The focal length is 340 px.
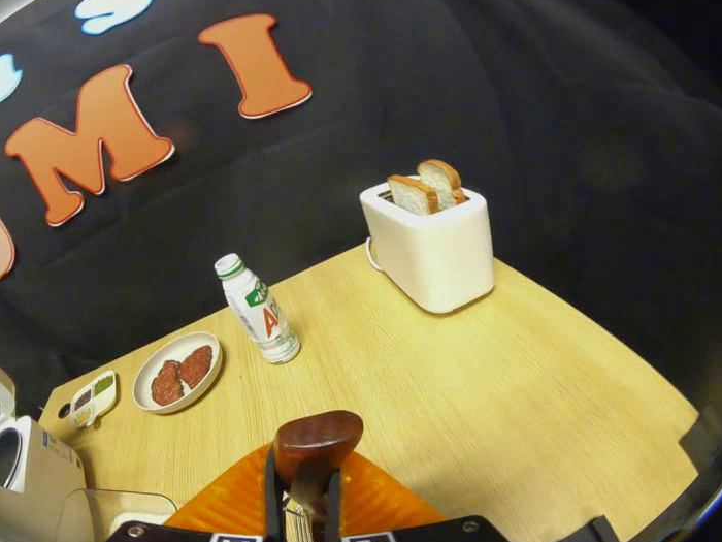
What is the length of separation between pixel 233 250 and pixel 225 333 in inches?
9.43

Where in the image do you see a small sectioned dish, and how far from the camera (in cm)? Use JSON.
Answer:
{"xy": [96, 399], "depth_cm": 51.8}

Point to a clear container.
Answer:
[110, 520]

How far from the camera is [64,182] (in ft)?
1.614

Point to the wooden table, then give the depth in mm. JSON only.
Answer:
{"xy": [481, 407], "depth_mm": 320}

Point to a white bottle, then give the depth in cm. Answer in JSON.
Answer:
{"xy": [259, 308], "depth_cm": 44.2}

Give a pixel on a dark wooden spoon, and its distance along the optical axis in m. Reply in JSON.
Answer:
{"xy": [318, 441], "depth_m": 0.097}

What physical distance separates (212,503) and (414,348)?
0.388 metres

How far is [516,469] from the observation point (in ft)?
0.778

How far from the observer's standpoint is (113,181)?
55.8cm

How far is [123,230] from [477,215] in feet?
2.372

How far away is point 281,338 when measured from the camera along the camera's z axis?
47.5 cm

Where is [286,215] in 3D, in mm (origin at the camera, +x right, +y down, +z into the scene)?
(-173, -152, 760)

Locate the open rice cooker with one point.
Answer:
(22, 485)

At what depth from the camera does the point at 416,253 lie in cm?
43.1

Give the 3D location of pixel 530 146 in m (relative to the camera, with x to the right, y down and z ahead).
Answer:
(0.468, -0.382, 0.742)

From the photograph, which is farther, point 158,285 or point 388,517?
point 158,285

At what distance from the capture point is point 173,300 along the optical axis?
738 millimetres

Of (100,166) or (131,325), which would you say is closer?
(100,166)

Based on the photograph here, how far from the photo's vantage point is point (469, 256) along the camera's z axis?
0.426 metres

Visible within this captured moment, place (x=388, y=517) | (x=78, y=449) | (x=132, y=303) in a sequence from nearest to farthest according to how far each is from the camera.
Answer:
(x=388, y=517)
(x=78, y=449)
(x=132, y=303)

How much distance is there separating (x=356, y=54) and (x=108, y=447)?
1107mm

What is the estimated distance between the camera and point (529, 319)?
41.2 centimetres
